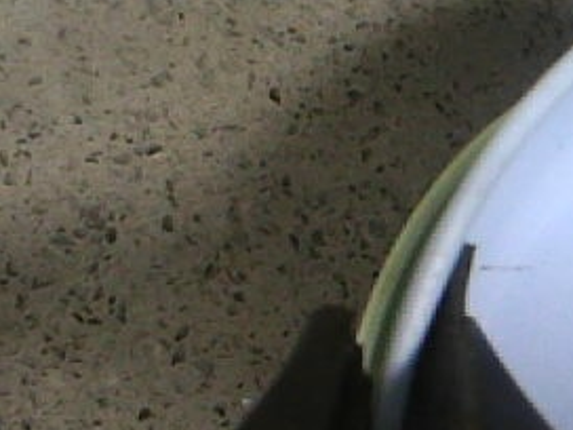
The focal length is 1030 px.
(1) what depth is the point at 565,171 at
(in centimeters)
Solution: ~14.9 cm
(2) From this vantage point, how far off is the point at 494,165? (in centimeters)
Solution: ~12.0 cm
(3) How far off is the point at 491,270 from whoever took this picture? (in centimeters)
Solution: ~15.2 cm
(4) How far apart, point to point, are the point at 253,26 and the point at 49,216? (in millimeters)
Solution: ~54 mm
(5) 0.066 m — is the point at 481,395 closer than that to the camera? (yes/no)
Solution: No
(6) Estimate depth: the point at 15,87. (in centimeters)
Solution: ~20.3 cm
